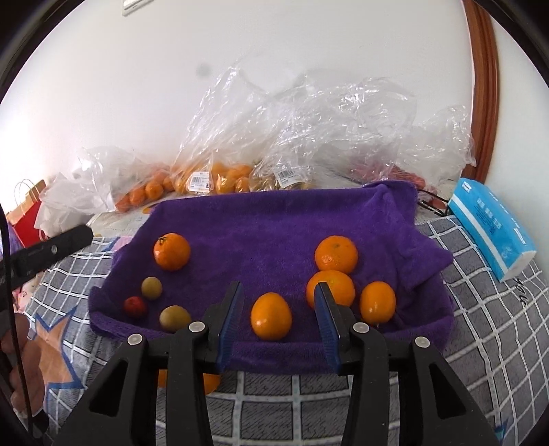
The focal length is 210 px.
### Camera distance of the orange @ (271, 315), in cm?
14.6 cm

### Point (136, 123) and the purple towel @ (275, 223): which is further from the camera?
Point (136, 123)

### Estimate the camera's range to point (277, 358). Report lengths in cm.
12.1 cm

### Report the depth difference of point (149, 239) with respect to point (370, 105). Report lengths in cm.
3.2 cm

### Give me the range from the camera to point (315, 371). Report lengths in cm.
12.8 cm

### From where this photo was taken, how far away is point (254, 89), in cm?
27.8 cm

